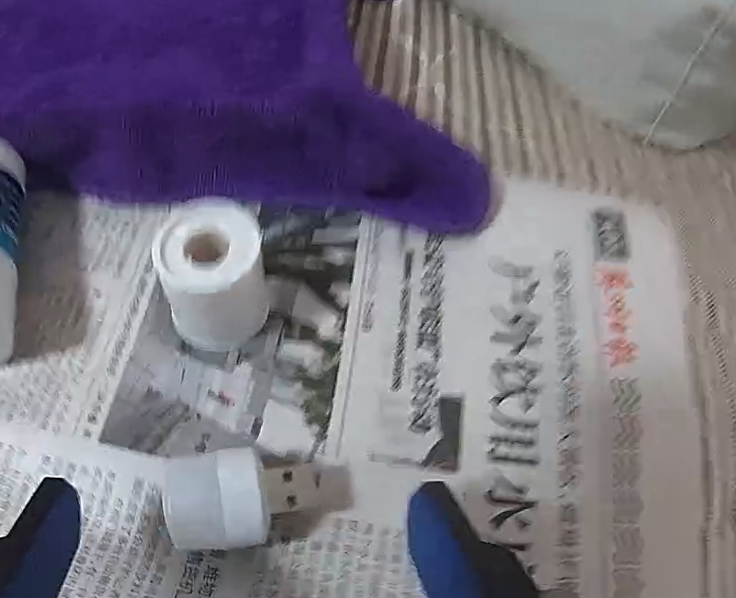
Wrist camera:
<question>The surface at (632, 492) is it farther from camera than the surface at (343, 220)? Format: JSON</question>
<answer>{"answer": false}</answer>
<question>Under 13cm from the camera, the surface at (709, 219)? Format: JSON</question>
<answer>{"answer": false}</answer>
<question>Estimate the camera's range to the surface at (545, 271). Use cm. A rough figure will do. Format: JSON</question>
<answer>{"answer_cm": 18}</answer>
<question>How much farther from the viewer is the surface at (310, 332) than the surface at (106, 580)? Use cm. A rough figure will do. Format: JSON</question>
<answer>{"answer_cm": 5}</answer>
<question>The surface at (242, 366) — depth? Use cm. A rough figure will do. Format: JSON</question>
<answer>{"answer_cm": 15}</answer>
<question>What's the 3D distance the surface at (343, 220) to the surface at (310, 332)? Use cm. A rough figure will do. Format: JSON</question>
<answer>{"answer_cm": 4}</answer>
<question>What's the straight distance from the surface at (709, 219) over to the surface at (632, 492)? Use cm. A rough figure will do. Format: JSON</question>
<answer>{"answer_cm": 14}</answer>
